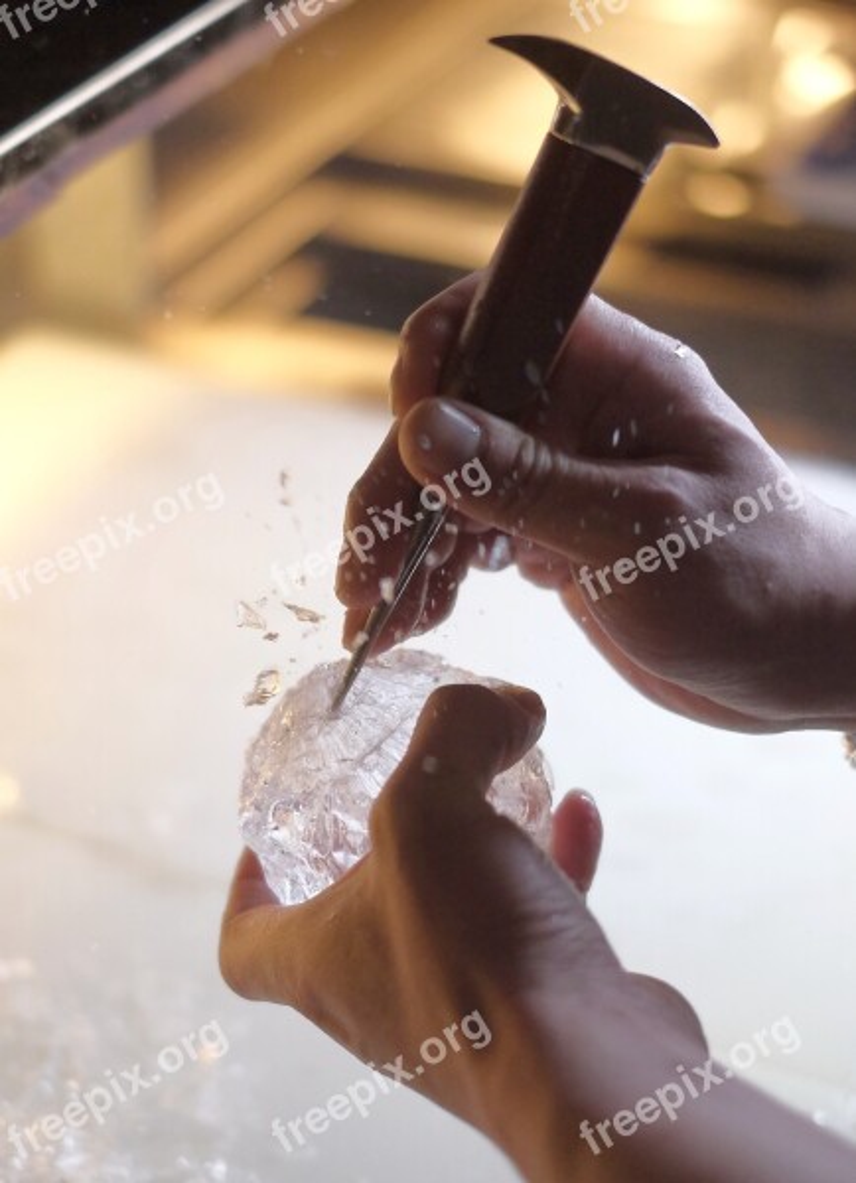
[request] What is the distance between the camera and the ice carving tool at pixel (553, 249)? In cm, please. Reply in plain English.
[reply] The depth of the ice carving tool at pixel (553, 249) is 55.1 cm.
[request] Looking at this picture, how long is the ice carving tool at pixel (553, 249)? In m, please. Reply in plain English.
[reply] End to end, the ice carving tool at pixel (553, 249) spans about 0.175 m.
